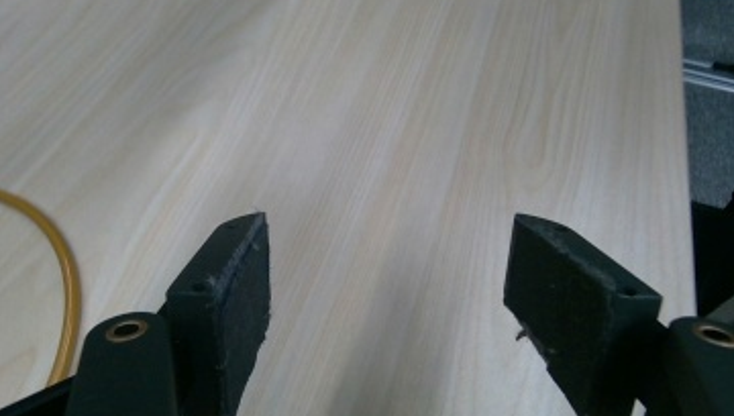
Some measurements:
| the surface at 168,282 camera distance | 176 mm. |
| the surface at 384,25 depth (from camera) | 265 mm. |
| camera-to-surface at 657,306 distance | 70 mm. |
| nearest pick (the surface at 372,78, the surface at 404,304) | The surface at 404,304. |
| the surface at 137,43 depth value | 249 mm. |
